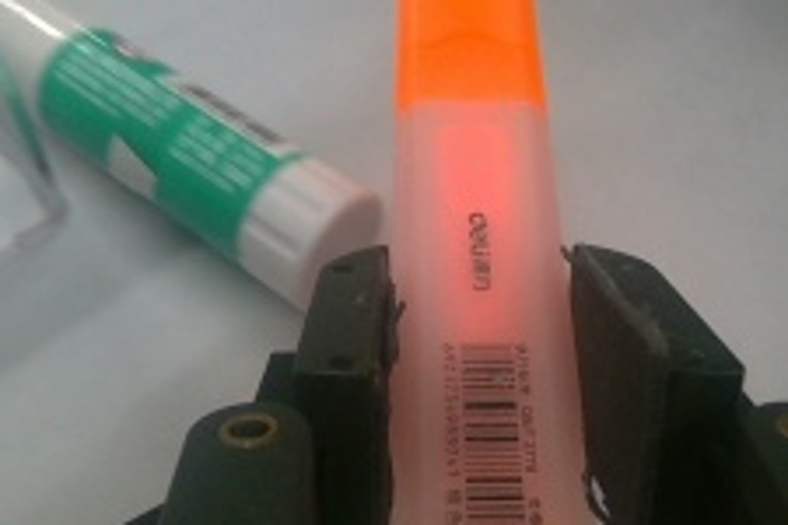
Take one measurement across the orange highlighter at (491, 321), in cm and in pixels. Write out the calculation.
Physical size ≈ 2.0 cm
Edges: (402, 323), (570, 320)
Size in pixels = √((570 − 402)² + (323 − 320)²) = 168 px
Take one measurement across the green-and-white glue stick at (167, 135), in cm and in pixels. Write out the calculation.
Physical size ≈ 2.3 cm
Edges: (132, 186), (201, 89)
Size in pixels = √((201 − 132)² + (186 − 89)²) = 119 px
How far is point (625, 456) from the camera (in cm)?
8.0
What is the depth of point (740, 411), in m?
0.07
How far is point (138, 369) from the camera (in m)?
0.14
